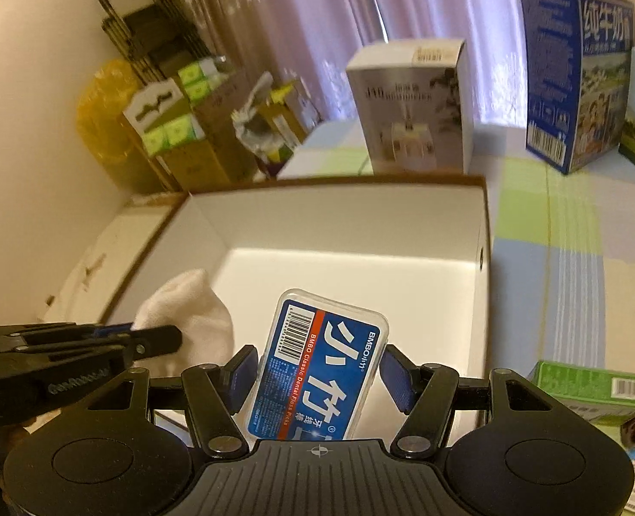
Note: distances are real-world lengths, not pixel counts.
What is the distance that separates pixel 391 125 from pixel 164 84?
1266 mm

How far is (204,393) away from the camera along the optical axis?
7.5cm

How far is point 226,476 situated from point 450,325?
0.275 m

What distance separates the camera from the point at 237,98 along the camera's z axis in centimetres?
109.0

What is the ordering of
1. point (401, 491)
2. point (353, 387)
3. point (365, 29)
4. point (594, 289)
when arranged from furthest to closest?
point (365, 29), point (594, 289), point (353, 387), point (401, 491)

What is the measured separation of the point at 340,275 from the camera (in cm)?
35.9

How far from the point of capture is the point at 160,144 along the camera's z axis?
0.976 metres

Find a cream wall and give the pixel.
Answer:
(26, 106)

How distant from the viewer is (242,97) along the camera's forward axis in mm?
1114

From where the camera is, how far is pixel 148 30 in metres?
1.172

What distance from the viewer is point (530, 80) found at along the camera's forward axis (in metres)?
0.321

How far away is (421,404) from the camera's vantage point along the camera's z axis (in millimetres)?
71

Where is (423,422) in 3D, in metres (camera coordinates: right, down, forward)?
(0.024, 0.037, 0.063)

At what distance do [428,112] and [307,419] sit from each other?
13.15 inches

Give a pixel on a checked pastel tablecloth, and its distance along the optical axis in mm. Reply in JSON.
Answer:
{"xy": [578, 242], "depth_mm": 282}

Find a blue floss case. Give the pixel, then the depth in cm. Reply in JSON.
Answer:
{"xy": [325, 364], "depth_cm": 12.1}

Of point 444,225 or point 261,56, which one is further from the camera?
point 261,56

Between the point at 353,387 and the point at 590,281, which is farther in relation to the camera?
the point at 590,281

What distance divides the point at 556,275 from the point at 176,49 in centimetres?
185.8

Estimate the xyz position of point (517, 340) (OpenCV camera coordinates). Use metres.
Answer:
(0.184, 0.074, 0.248)
